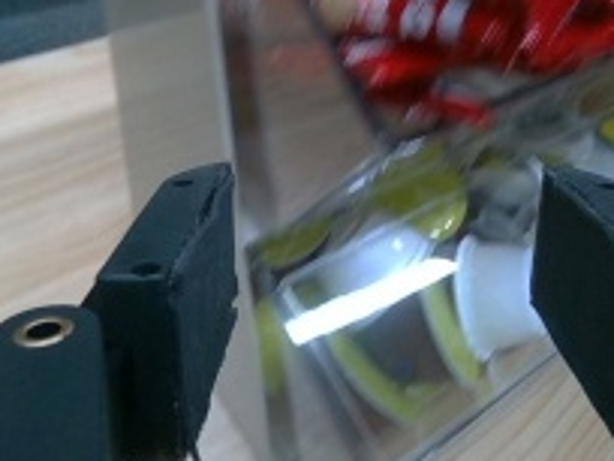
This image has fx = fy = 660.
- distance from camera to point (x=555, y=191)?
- 94 mm
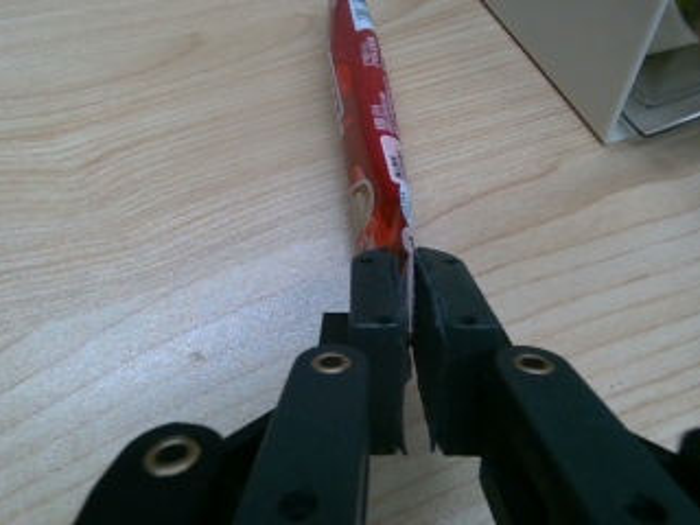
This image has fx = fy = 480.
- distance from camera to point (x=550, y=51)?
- 165 mm
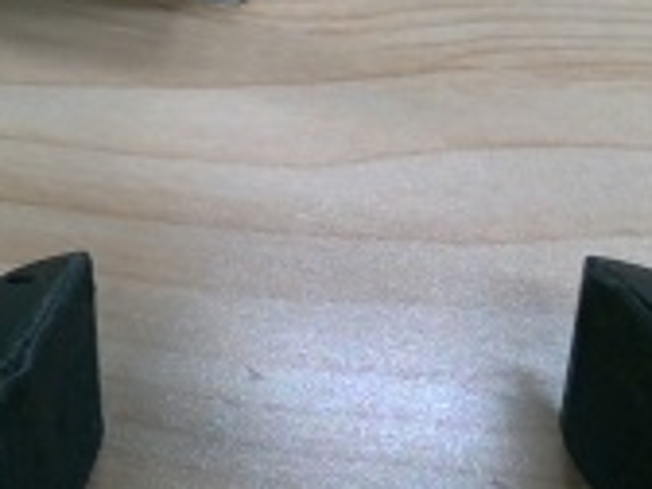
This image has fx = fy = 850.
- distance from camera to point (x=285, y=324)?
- 114 mm
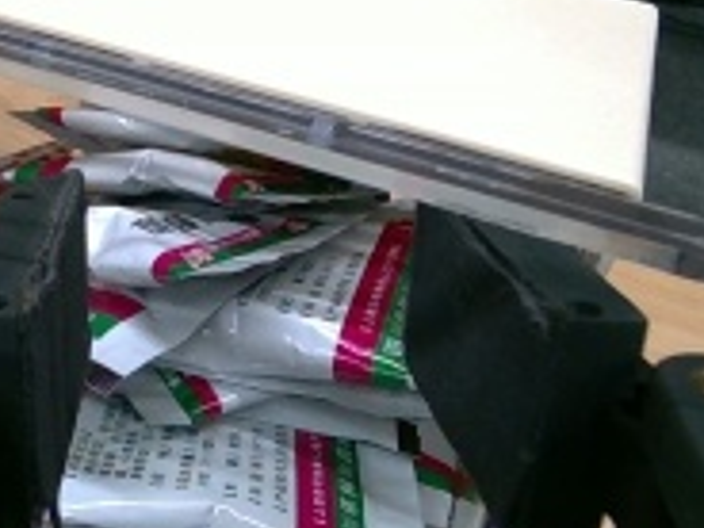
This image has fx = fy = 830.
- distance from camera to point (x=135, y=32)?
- 158 mm
